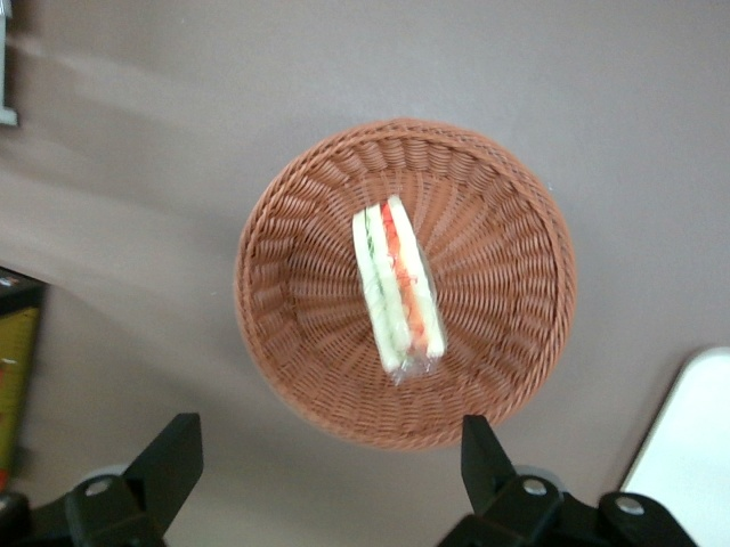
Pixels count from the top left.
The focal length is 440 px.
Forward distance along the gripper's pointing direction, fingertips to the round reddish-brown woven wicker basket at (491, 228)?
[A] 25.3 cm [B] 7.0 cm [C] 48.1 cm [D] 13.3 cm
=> [A] 25.3 cm
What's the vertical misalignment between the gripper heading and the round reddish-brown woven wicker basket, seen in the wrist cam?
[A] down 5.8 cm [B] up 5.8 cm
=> [B] up 5.8 cm
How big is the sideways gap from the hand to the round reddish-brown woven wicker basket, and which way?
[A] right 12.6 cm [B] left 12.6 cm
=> [A] right 12.6 cm
